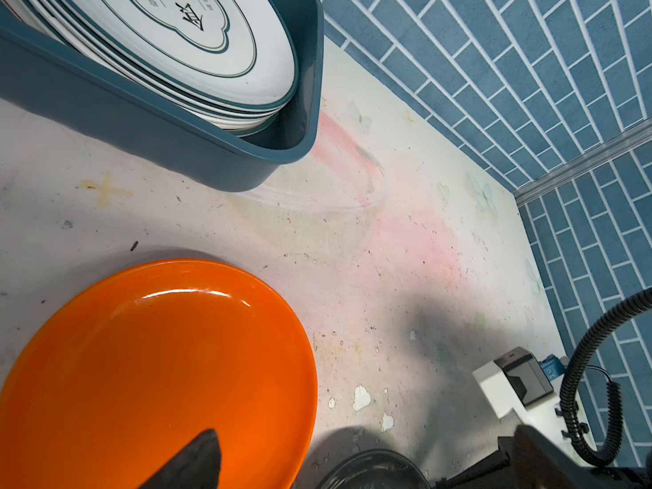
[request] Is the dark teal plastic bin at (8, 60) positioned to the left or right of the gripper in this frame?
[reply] left
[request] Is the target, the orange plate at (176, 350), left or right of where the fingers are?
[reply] left
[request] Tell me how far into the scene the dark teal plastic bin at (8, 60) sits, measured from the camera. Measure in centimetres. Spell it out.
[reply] thirteen centimetres
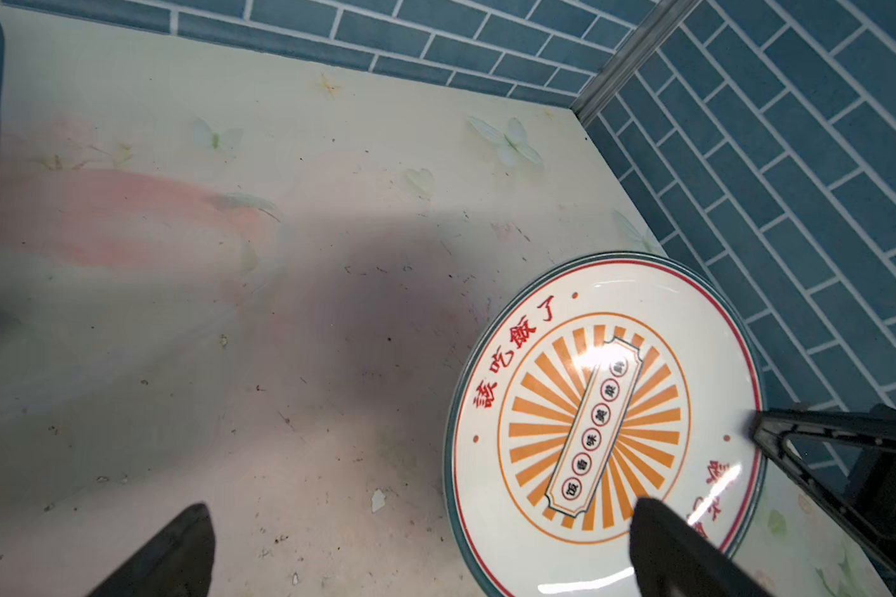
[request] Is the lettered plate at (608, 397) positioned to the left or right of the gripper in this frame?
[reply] right
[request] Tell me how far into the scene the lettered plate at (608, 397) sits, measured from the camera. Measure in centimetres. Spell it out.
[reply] twenty-one centimetres
